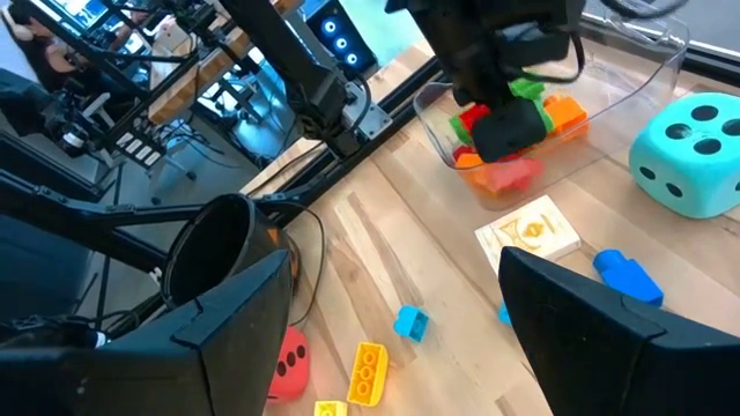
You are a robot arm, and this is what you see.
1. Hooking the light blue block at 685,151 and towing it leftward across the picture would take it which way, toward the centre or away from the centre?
toward the centre
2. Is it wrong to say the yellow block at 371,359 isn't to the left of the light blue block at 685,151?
yes
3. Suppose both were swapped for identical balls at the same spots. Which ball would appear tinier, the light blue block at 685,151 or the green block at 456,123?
the green block
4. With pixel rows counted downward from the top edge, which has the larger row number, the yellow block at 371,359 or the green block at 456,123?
the yellow block
